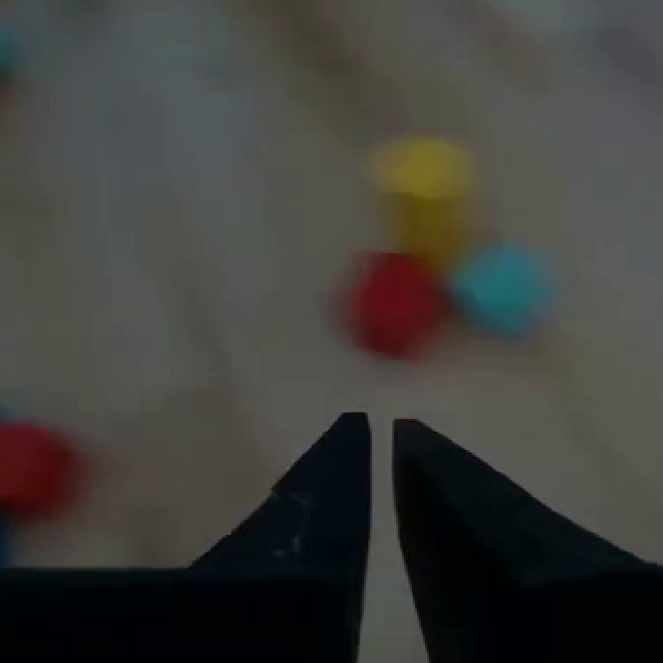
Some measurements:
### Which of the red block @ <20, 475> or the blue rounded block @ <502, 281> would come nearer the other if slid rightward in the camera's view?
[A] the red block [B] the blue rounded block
A

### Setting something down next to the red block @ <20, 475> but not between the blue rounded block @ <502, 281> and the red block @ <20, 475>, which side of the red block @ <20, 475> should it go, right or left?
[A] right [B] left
B

